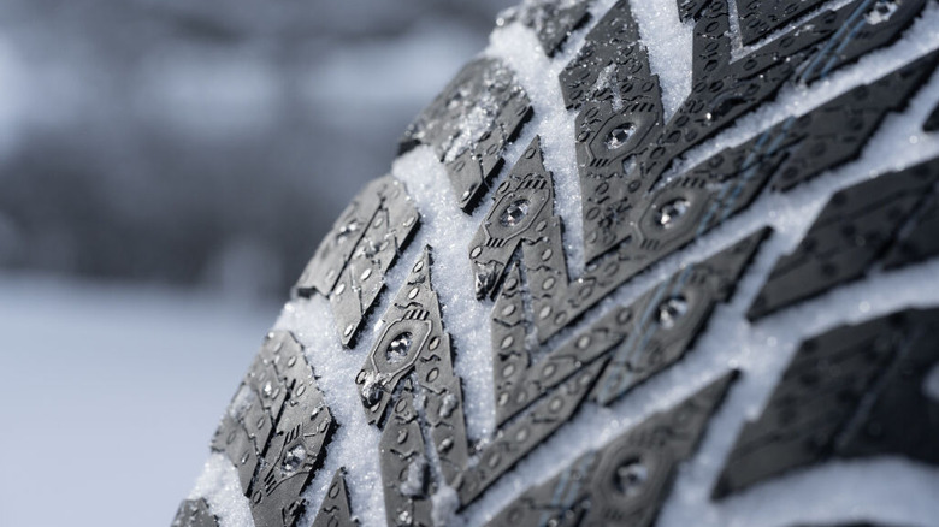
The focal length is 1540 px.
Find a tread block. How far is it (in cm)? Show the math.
Location: (616, 332)
Edges: (496, 380), (768, 231)
Apparent span = sqrt((768 - 496)^2 + (380 - 231)^2) = 310 px
Real span ≈ 6.0 cm
Depth = focal length * real span / apparent span = 1540 * 6.0 / 310 = 29.8 cm
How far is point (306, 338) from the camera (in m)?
0.367
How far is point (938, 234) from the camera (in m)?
0.279
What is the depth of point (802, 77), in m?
0.320
